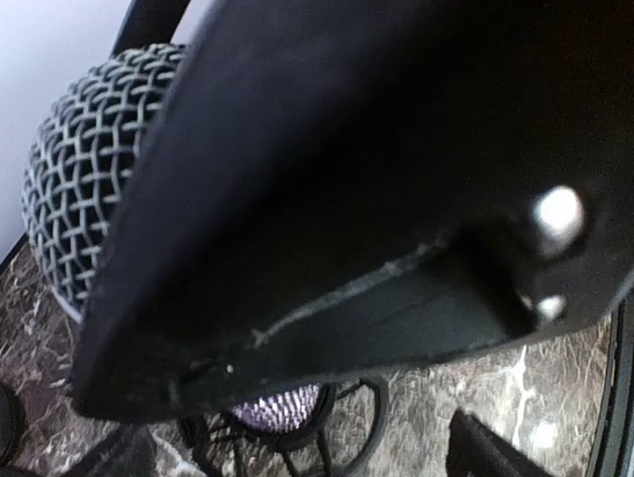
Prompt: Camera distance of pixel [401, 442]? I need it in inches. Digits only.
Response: 12.5

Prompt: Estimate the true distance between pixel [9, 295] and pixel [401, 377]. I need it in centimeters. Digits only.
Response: 45.6

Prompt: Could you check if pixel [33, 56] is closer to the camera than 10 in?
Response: nope

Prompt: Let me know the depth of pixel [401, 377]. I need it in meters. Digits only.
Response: 0.350

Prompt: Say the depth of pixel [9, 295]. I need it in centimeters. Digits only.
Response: 37.9

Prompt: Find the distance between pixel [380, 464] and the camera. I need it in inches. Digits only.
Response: 12.1

